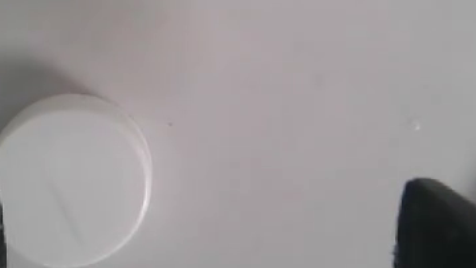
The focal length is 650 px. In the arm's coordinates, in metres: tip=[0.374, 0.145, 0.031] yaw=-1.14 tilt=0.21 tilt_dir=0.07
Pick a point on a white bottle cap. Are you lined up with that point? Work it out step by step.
White bottle cap: at (69, 165)
Going straight down, the gripper lands at: (184, 148)
Offset right in the picture ≈ -0.029 m
Offset up in the picture ≈ 0.000 m
Picture right, in the arm's axes = (cos(yaw), sin(yaw)) = (cos(-1.14), sin(-1.14)) = (0.418, -0.909)
Picture up, in the arm's axes = (-sin(yaw), cos(yaw)) = (0.909, 0.418)
Move = offset right * picture right + offset up * picture up = -0.029 * (0.418, -0.909) + 0.000 * (0.909, 0.418) = (-0.012, 0.026) m
Target = tip + move = (0.374, 0.145) + (-0.012, 0.026) = (0.362, 0.171) m
Distance to move = sqrt((-0.012)^2 + 0.026^2) = 0.029 m
Lined up (within 0.02 m)? 0.029 >= 0.02, so no
